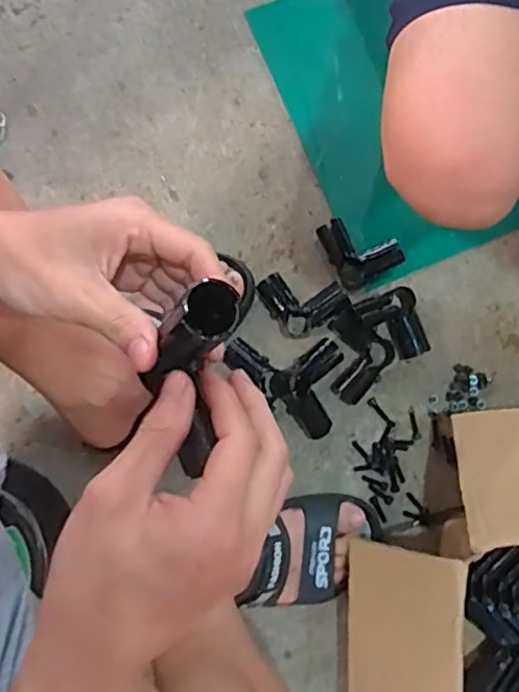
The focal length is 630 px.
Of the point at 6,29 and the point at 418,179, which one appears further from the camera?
the point at 6,29

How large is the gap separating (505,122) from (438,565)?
1.369 feet

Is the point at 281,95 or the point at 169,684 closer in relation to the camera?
the point at 169,684

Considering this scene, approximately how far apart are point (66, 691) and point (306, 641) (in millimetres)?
487

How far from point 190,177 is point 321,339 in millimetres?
260

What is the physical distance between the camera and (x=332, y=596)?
0.705 metres

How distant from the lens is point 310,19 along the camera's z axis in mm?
756

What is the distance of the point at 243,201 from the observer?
0.768m

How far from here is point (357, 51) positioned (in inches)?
28.99

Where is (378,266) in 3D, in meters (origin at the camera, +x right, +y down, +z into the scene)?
(0.141, -0.096, 0.714)

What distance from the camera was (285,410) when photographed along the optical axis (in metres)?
0.759

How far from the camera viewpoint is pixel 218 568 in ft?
0.970

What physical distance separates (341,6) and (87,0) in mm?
331

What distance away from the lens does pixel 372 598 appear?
652mm

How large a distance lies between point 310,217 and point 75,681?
56.4 cm

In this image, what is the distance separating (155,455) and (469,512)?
1.300 feet

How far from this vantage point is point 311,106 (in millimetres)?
752

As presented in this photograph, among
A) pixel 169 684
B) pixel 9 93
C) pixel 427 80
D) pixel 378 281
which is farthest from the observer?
pixel 9 93

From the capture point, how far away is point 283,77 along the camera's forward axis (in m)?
0.764

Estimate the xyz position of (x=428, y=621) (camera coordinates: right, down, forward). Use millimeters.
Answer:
(160, 246, 604)

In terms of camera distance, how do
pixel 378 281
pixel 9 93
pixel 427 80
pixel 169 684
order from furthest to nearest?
pixel 9 93 → pixel 378 281 → pixel 169 684 → pixel 427 80

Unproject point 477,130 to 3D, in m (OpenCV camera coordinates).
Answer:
(0.132, -0.131, 0.351)
